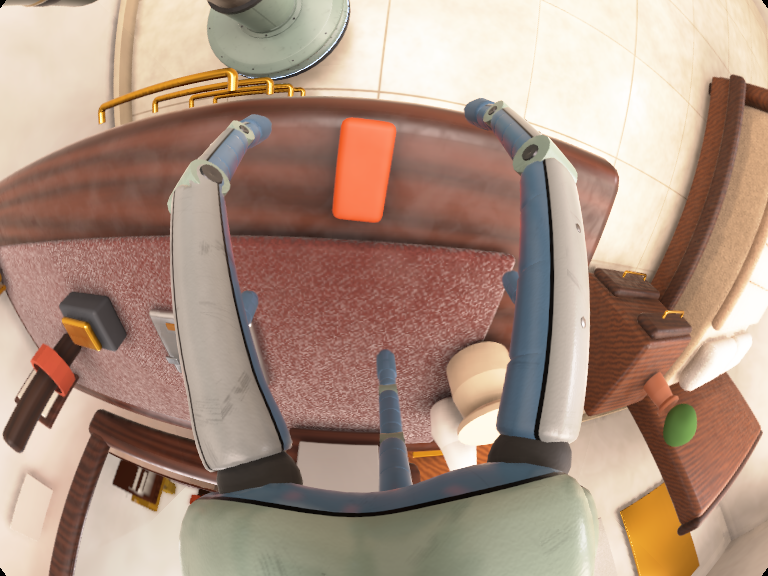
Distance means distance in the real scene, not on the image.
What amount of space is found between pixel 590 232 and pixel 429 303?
9.86 inches

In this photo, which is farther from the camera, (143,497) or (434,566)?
(143,497)

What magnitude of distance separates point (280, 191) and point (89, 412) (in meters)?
1.390

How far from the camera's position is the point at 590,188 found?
28.3 cm

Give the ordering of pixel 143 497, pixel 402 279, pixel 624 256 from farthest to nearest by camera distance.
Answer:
pixel 624 256 > pixel 143 497 > pixel 402 279

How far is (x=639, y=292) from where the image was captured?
1.155 m

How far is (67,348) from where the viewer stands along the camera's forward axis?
0.326 meters

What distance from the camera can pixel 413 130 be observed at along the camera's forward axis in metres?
0.251

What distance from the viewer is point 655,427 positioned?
44.49 inches

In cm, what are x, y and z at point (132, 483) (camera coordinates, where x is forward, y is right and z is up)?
(48.0, -76.7, -59.6)

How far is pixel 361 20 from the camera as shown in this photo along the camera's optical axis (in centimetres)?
71.3

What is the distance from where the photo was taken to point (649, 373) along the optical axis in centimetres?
102.3

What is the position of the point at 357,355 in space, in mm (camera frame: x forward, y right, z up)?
(393, -37, -95)

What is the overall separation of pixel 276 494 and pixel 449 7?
1278 millimetres

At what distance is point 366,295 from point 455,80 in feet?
3.268

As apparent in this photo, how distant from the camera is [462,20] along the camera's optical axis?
0.710 metres

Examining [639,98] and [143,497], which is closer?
[143,497]

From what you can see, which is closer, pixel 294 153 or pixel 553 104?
pixel 294 153

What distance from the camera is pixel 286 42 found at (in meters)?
0.564

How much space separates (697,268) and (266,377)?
91.07 inches

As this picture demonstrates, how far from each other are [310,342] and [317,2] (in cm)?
88.1

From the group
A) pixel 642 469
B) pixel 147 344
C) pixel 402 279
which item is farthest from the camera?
pixel 642 469

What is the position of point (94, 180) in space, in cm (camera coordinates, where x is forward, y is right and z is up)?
(22.8, -39.8, 14.8)
